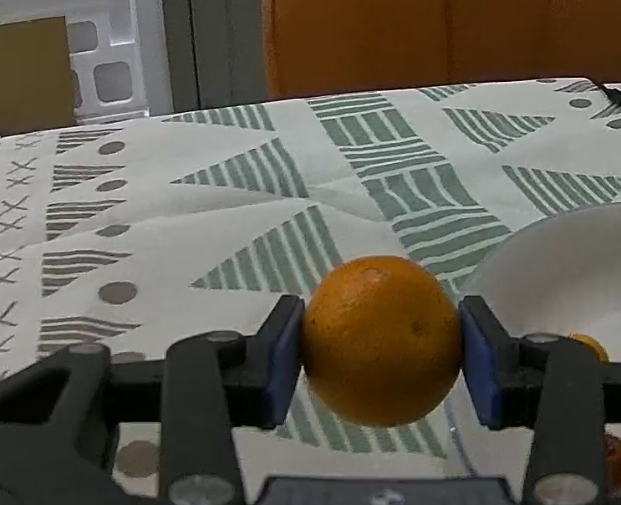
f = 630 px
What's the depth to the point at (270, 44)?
Approx. 22.0in.
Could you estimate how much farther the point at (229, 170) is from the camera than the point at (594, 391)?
Approx. 10.9in.
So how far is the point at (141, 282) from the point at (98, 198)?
Approx. 3.2in.
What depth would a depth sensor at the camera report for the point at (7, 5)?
Approx. 53.5in.
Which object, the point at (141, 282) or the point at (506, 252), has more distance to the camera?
The point at (141, 282).
